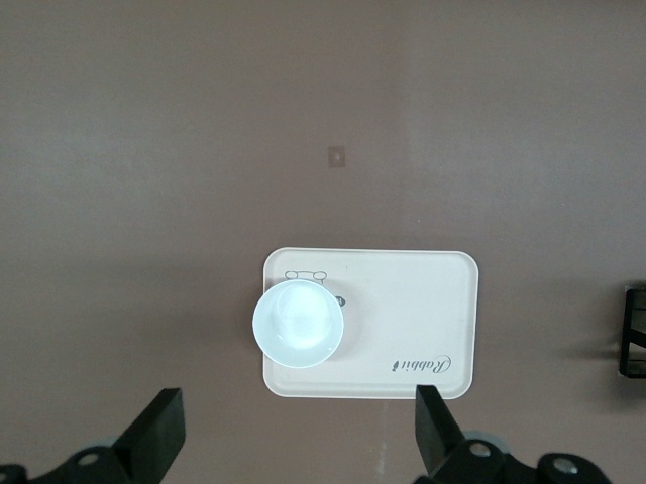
Only counting the approach direction, the pale round container at 297,315 is forward of the fingertip plane by 382 mm.
For alignment with the pale round container at 297,315, the direction of travel is left.
